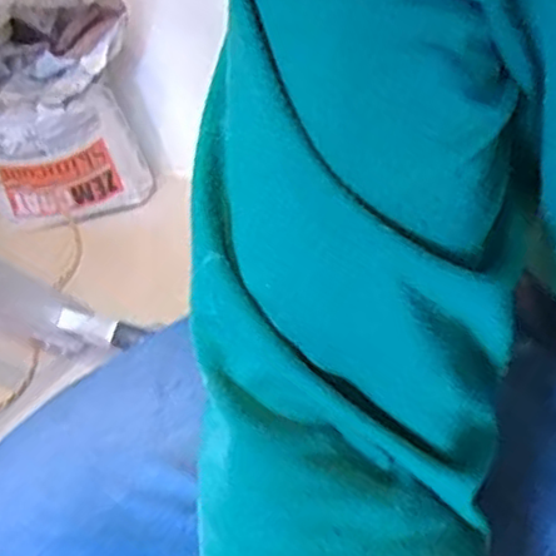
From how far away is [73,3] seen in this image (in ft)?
3.694

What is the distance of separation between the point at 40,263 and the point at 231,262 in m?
0.976

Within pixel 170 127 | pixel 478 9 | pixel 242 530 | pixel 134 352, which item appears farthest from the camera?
pixel 170 127

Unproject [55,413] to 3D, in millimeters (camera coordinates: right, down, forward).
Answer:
(-122, 75, 433)

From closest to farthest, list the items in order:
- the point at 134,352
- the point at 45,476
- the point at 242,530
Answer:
the point at 242,530 → the point at 45,476 → the point at 134,352

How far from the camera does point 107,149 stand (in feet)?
3.907

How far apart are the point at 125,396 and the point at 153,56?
0.985 metres

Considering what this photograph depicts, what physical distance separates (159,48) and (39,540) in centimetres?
105.8

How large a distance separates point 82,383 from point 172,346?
6.8 centimetres

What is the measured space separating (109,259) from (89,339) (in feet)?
0.874

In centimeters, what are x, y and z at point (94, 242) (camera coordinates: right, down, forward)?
(-27.7, -5.4, 118.4)

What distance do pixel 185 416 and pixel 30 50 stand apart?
939 millimetres

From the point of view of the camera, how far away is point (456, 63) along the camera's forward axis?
0.210 metres

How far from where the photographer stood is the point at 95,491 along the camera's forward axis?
0.383 meters

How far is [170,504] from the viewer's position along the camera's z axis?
0.386 metres

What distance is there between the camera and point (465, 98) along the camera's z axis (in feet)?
0.704

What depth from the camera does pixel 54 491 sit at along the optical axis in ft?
1.278

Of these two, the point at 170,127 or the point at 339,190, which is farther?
the point at 170,127

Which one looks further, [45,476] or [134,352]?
[134,352]

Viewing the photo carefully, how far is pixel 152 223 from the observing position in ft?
4.194

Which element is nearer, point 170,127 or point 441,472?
point 441,472

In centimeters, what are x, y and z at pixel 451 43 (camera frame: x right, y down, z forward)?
(4.5, -6.1, 20.8)

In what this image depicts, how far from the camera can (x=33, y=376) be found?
0.939 metres
